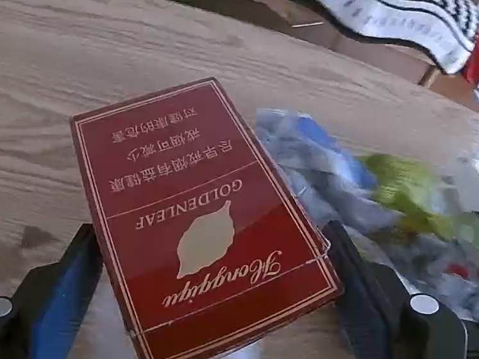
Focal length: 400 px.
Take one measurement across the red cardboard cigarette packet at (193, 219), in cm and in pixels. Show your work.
Real size: about 5.4 cm
Edges: (102, 252), (287, 187)
Apparent size = sqrt((287 - 102)^2 + (252 - 187)^2) = 196 px
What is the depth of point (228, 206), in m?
0.11
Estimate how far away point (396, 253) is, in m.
0.26
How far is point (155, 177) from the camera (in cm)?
11.4
